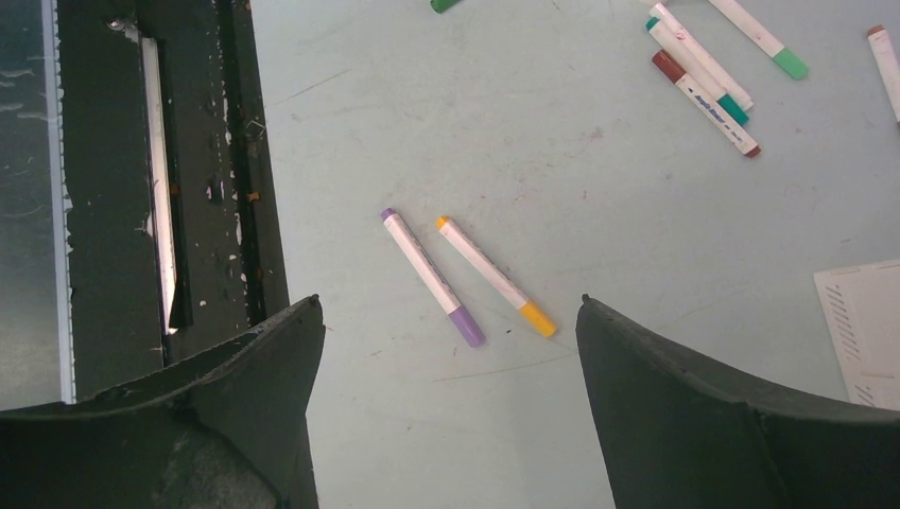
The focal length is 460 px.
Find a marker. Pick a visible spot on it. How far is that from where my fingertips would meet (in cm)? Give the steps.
Where the fingertips would meet: at (448, 306), depth: about 14.9 cm
Marker: at (454, 310), depth: about 33.9 cm
Forward = object depth - fingertip depth = 33.9 - 14.9 = 19.0 cm
Right of the fingertips: about 0.2 cm
Down from the fingertips: about 2.4 cm
Total distance = sqrt(forward^2 + right^2 + down^2) = sqrt(19.0^2 + 0.2^2 + 2.4^2) = 19.2 cm
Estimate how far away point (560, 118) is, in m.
0.39
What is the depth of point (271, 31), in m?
0.37
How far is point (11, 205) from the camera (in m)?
0.33
